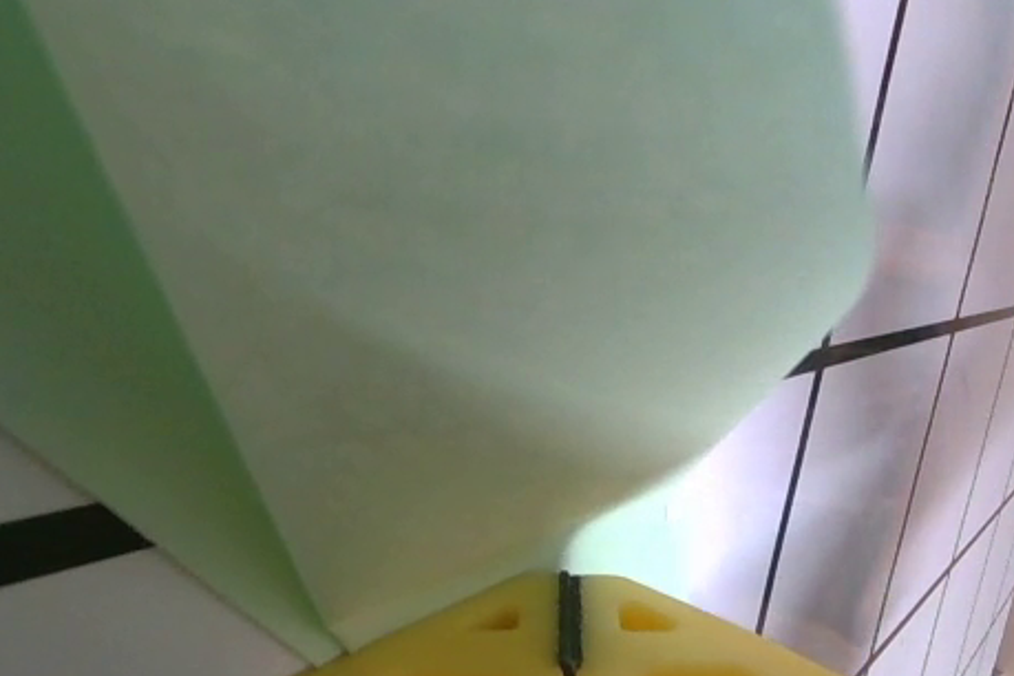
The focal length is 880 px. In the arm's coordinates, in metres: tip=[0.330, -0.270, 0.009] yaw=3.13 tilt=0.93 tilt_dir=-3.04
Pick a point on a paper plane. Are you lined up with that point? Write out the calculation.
Paper plane: at (407, 162)
Spot straight below the gripper: (536, 599)
Error right in the image ≈ -0.016 m
Error up in the image ≈ 0.052 m
Image right, in the arm's axes = (cos(yaw), sin(yaw)) = (cos(3.13), sin(3.13)) = (-1.000, 0.012)
Image up, in the arm's axes = (-sin(yaw), cos(yaw)) = (-0.012, -1.000)
Move = error right × image right + error up × image up = -0.016 × (-1.000, 0.012) + 0.052 × (-0.012, -1.000) = (0.015, -0.052) m
Target = tip + move = (0.330, -0.270) + (0.015, -0.052) = (0.345, -0.322) m
Distance to move = √(0.015² + (-0.052)²) = 0.054 m
Lined up (within 0.02 m)? 0.054 ≥ 0.02, so no
